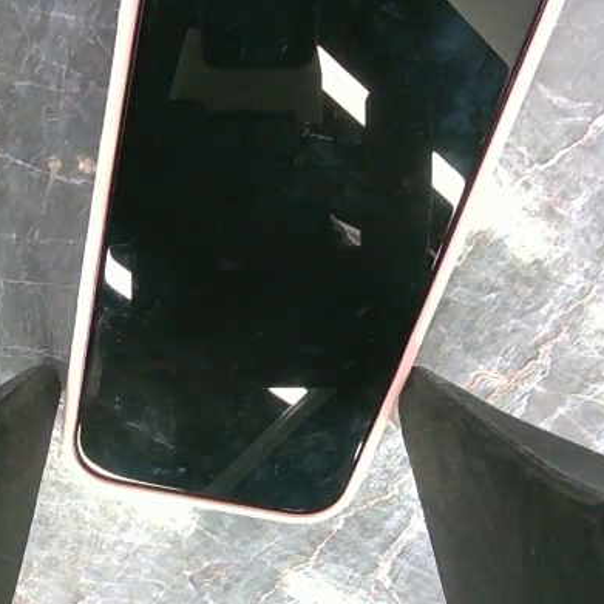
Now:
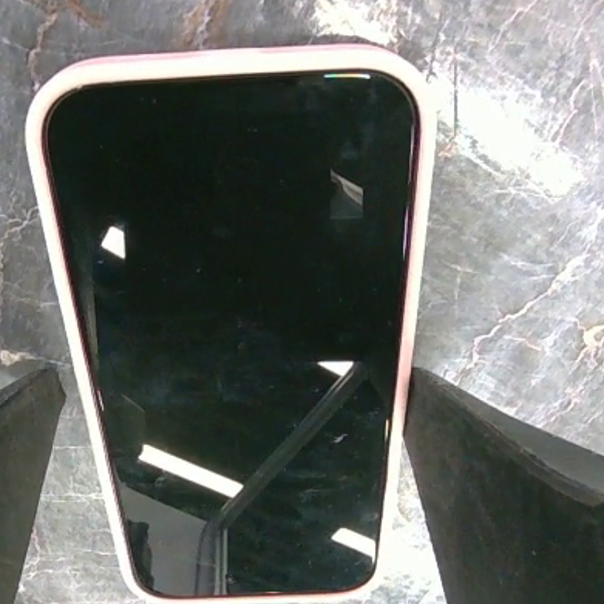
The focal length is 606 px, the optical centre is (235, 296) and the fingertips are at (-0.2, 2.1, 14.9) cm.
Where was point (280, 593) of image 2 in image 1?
[241, 503]
